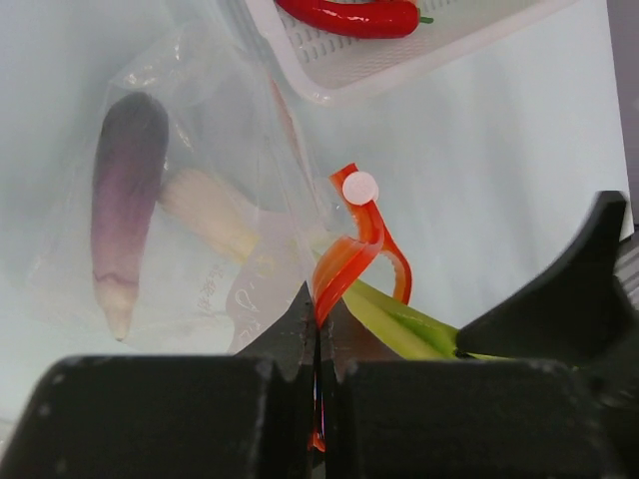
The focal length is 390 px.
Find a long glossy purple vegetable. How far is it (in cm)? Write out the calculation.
Location: (134, 137)
Edge pixels: (104, 311), (141, 93)
Span in pixels = √((141 − 104)² + (311 − 93)²) = 221 px
Real span ≈ 18.4 cm
Depth = focal length × real span / span in pixels = 390 × 18.4 / 221 = 32.5 cm
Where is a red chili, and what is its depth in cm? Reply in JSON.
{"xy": [377, 19], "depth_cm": 34.3}
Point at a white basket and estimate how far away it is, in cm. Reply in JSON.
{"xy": [331, 69], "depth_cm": 35.2}
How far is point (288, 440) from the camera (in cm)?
5.4
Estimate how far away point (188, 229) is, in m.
0.336
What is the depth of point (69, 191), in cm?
31.0
